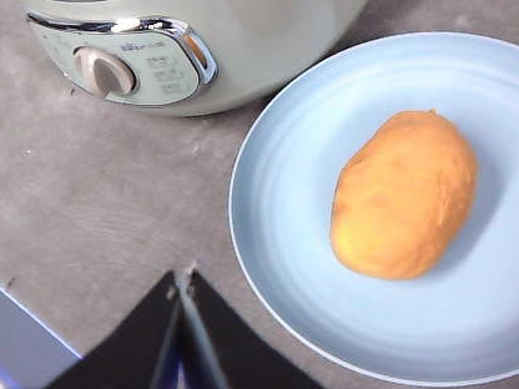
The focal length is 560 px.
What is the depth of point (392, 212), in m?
0.264
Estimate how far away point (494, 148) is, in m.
0.310
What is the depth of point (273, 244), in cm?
32.9
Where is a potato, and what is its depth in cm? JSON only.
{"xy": [403, 197], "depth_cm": 26.4}
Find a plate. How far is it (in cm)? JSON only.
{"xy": [484, 318], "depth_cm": 27.7}
